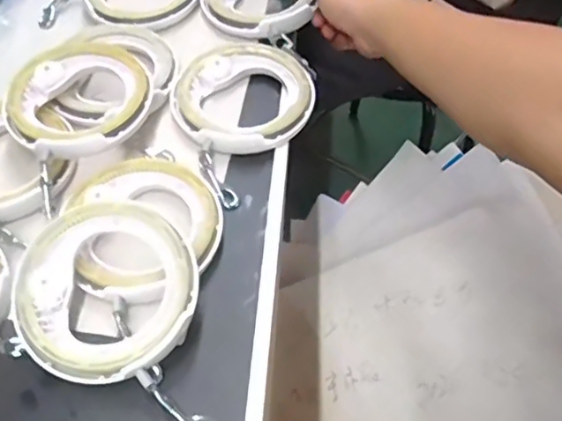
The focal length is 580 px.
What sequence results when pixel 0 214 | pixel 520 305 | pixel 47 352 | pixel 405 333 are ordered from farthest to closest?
pixel 405 333, pixel 520 305, pixel 0 214, pixel 47 352

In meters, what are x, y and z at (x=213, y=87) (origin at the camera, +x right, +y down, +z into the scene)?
(-0.066, -0.120, 0.568)

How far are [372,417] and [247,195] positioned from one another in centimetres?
51.5

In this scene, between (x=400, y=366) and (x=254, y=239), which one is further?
(x=400, y=366)

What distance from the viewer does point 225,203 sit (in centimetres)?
49.9

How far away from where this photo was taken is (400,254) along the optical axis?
857 mm

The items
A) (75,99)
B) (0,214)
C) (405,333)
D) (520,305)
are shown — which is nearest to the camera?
(0,214)

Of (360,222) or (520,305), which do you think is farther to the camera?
(360,222)

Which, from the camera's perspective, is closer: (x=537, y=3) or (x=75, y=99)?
(x=75, y=99)

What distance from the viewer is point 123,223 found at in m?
0.43

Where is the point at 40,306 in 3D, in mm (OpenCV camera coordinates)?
(-173, 69, 407)

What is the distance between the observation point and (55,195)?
0.49 m

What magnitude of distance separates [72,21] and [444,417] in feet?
2.28

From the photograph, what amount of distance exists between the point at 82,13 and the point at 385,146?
1.02m

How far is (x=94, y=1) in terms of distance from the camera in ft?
2.08

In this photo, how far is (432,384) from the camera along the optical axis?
2.718 feet

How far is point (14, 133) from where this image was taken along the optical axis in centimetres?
49.5

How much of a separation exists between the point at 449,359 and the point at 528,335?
0.11 meters

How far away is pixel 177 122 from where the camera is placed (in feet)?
1.77

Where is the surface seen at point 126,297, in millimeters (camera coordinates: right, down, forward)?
(-115, 65, 429)

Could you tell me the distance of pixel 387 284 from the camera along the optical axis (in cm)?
86.9

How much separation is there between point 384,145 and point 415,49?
106.6 cm

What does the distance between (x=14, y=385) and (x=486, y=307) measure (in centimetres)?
59.6
